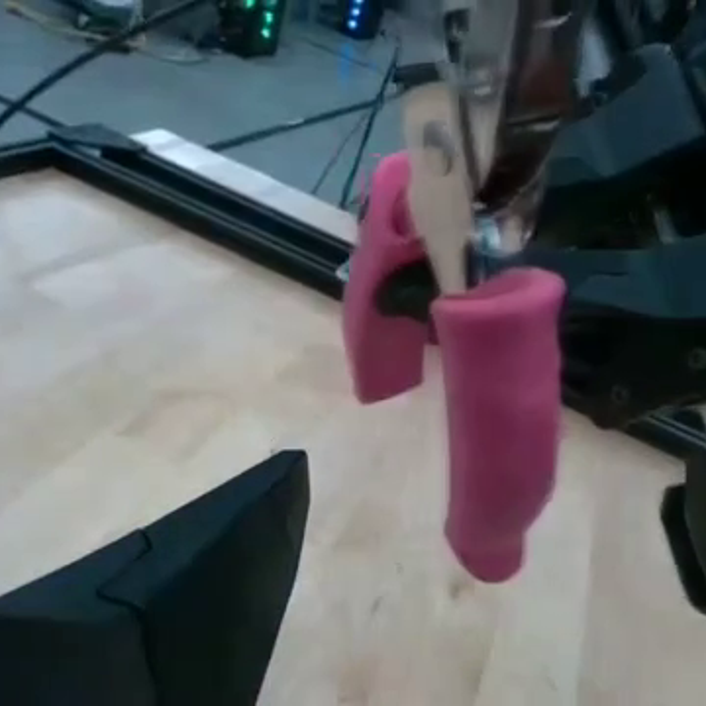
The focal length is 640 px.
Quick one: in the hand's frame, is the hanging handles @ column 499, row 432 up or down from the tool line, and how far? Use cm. up 0.8
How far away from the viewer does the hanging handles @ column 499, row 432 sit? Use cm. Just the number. 10.5
